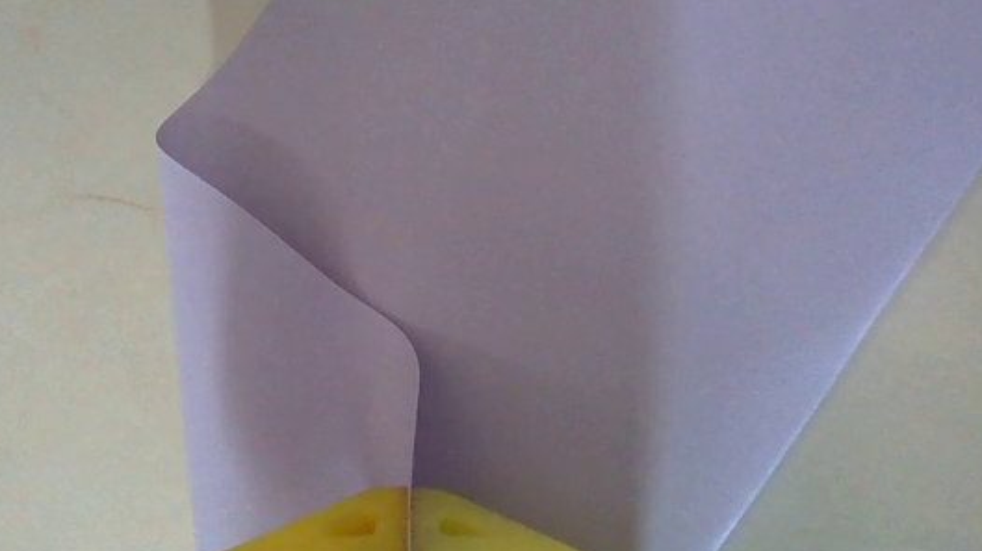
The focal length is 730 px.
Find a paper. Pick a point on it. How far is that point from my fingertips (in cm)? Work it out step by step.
Where the fingertips would meet: pixel (409, 525), depth ≈ 9.4 cm
Paper: pixel (619, 102), depth ≈ 9.7 cm
Forward = object depth - fingertip depth = 9.7 - 9.4 = 0.3 cm
Right of the fingertips ≈ 2.8 cm
Down from the fingertips ≈ -5.5 cm
Straight-line distance = √(forward² + right² + down²) = √(0.3² + 2.8² + (-5.5)²) = 6.2 cm
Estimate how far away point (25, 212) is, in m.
0.136
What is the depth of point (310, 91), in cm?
11.6
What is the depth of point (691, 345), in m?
0.088
